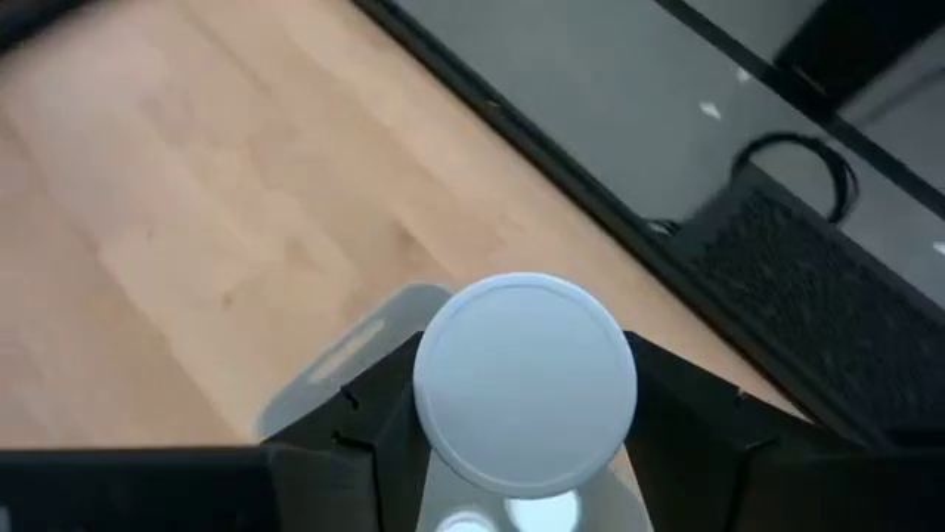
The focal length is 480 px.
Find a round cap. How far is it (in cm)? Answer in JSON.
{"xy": [523, 367], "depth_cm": 7.9}
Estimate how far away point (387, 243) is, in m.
0.380
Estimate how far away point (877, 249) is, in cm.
38.2
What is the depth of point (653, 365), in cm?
8.5
